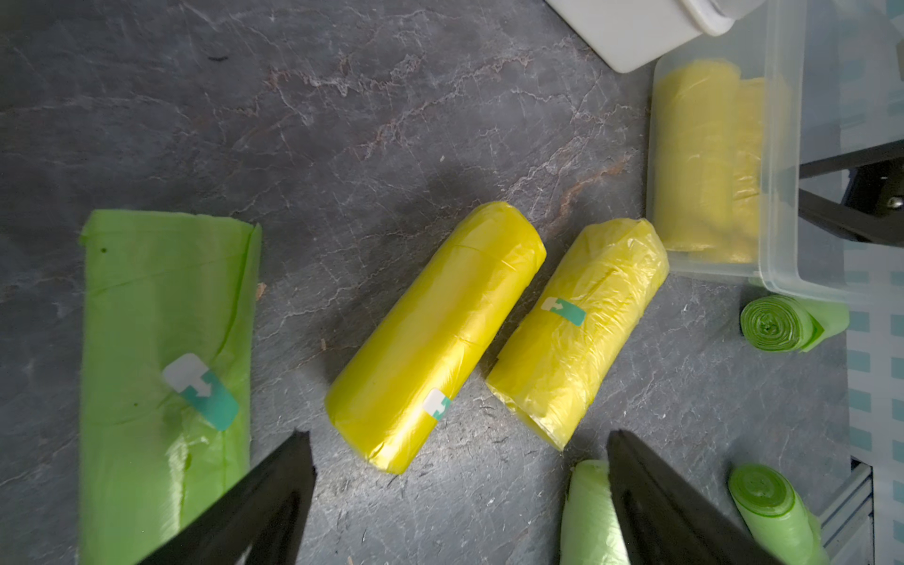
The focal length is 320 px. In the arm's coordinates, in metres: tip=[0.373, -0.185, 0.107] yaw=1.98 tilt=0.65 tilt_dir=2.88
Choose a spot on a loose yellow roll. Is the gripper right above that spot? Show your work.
Loose yellow roll: at (430, 337)
Going straight down, the gripper lands at: (411, 402)
Offset right in the image ~ 0.011 m
Offset up in the image ~ 0.025 m
Image right, in the arm's axes = (cos(yaw), sin(yaw)) = (cos(1.98), sin(1.98)) = (-0.398, 0.917)
Image up, in the arm's axes = (-sin(yaw), cos(yaw)) = (-0.917, -0.398)
Move = offset right * image right + offset up * image up = 0.011 * (-0.398, 0.917) + 0.025 * (-0.917, -0.398) = (-0.027, 0.000) m
New position = tip + move = (0.373, -0.185) + (-0.027, 0.000) = (0.346, -0.185) m
Distance to move = sqrt((-0.027)**2 + 0.000**2) = 0.027 m
Lined up (within 0.02 m)? 0.027 >= 0.02, so no
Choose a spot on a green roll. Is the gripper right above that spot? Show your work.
Green roll: at (161, 342)
Going straight down, the gripper lands at: (411, 402)
Offset right in the image ~ -0.084 m
Offset up in the image ~ 0.029 m
Image right, in the arm's axes = (cos(yaw), sin(yaw)) = (cos(1.98), sin(1.98)) = (-0.398, 0.917)
Image up, in the arm's axes = (-sin(yaw), cos(yaw)) = (-0.917, -0.398)
Move = offset right * image right + offset up * image up = -0.084 * (-0.398, 0.917) + 0.029 * (-0.917, -0.398) = (0.007, -0.089) m
New position = tip + move = (0.373, -0.185) + (0.007, -0.089) = (0.380, -0.274) m
Distance to move = sqrt(0.007**2 + (-0.089)**2) = 0.089 m
Lined up (within 0.02 m)? 0.089 >= 0.02, so no
